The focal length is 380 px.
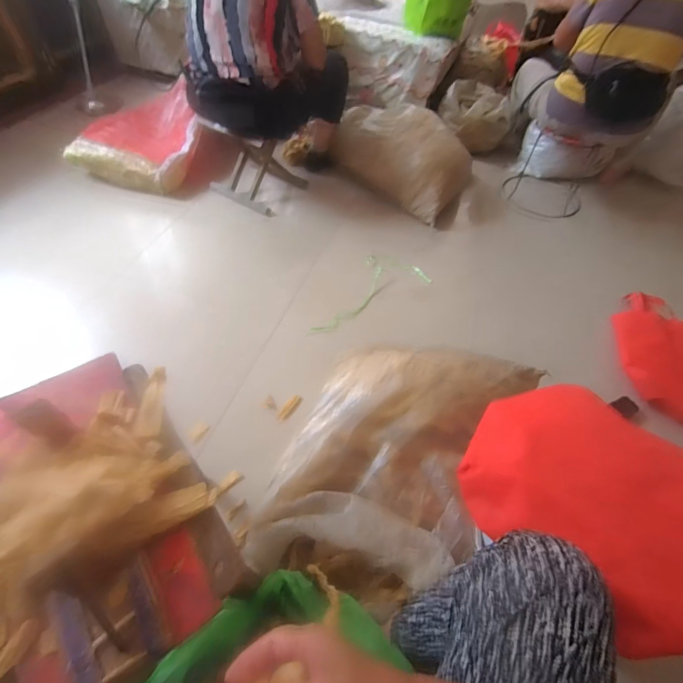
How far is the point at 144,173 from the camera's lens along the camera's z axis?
4.882ft

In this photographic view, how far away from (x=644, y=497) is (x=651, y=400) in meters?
0.84

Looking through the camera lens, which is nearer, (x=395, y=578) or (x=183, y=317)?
(x=395, y=578)

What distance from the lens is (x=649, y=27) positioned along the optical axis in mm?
1144

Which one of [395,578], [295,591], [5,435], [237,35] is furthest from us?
[237,35]

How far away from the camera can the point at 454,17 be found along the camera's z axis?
5.229 feet

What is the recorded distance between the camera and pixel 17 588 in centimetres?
35.6

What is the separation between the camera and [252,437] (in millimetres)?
946

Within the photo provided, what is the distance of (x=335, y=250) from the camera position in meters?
1.41

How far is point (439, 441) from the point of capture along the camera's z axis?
0.78 m

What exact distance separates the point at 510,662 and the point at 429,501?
1.098ft

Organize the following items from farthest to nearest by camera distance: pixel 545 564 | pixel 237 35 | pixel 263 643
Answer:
1. pixel 237 35
2. pixel 545 564
3. pixel 263 643

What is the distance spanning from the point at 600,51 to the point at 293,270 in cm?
120.8

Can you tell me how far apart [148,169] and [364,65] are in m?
1.09

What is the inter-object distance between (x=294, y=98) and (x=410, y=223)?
61.2cm

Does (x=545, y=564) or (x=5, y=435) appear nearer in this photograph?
(x=545, y=564)

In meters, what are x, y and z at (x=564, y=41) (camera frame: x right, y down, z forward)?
(0.802, -1.078, 1.353)

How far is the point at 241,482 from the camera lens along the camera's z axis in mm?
883

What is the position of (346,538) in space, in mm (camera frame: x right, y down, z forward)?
(8, 339, 649)

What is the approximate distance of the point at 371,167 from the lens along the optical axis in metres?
1.56

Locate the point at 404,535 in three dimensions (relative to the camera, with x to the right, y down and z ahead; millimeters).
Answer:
(109, 337, 652)

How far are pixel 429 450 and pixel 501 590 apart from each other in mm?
338
